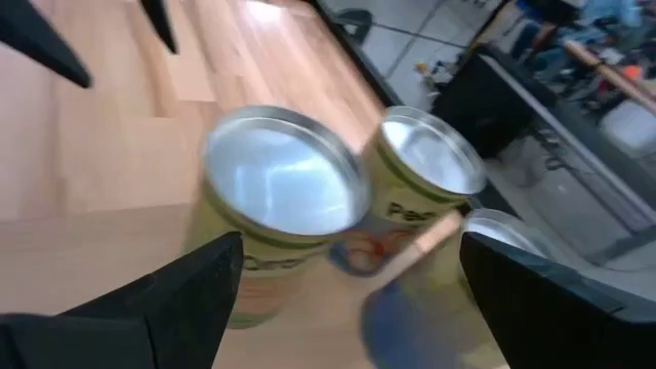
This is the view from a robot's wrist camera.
How far must the jaws travel forward to reach the level of the shiny-topped can at (424,326)? No need to be exact. Answer in a sentence.
Answer:
I'd say 31 millimeters.
Report the horizontal and vertical correction that brings the gripper in line with the shiny-topped can at (424,326). No need to be exact. Answer in a sentence.
Answer:
Slide 37 millimeters to the right and 65 millimeters down.
